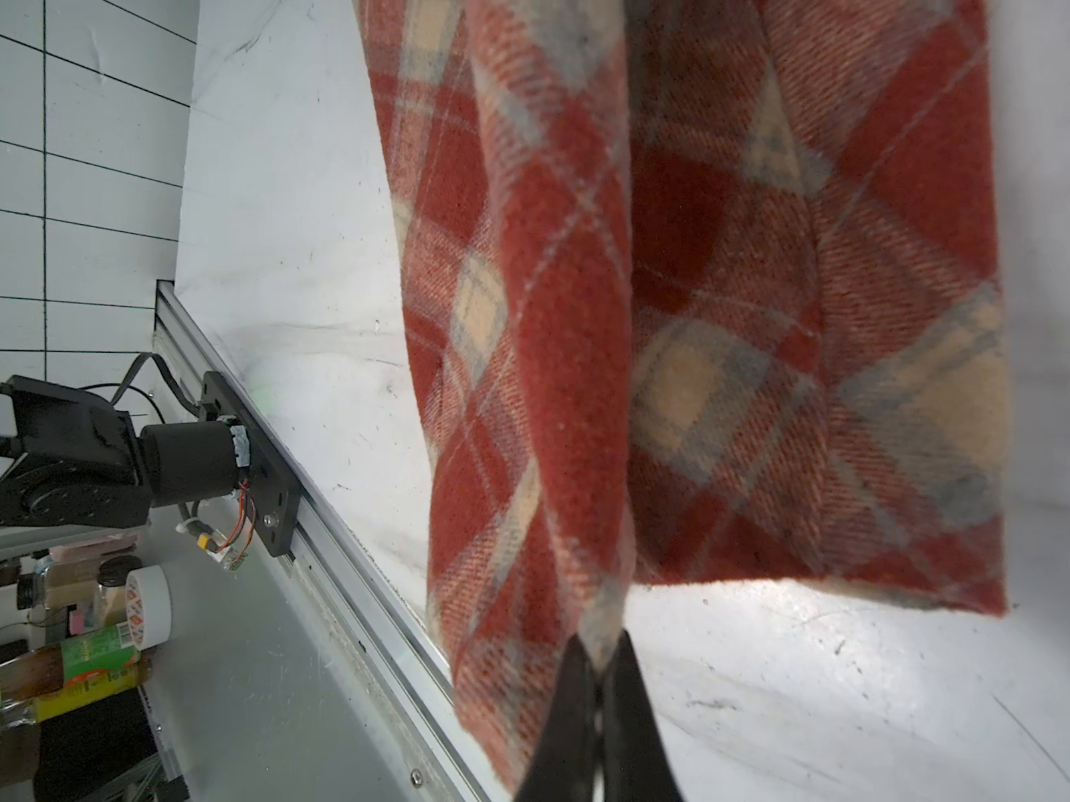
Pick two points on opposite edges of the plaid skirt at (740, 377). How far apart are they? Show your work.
Real size ≈ 18.8 cm
Endpoints: (416, 396), (1005, 362)
Size in the image = √((1005 − 416)² + (396 − 362)²) = 590 px
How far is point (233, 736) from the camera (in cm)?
45.7
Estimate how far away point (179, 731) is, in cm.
55.9
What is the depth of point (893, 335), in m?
0.117
